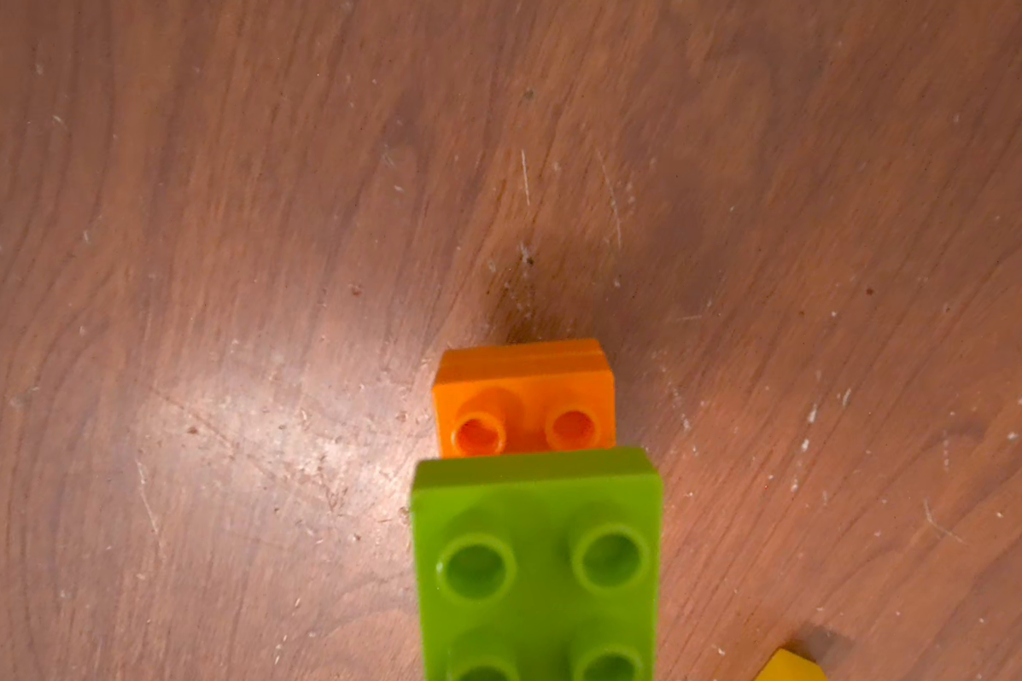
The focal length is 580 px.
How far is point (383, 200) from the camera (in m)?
0.126
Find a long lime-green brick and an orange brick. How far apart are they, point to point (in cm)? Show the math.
Long lime-green brick: pixel (540, 611), depth ≈ 7.7 cm
Orange brick: pixel (526, 398), depth ≈ 10.4 cm
Gap in the image plane ≈ 2.7 cm
Depth gap = 10.4 − 7.7 = 2.7 cm
Total distance = √(gap in the image plane² + depth gap²) = √(2.7² + 2.7²) = 3.8 cm
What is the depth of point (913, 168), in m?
0.129
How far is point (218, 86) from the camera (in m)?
0.117
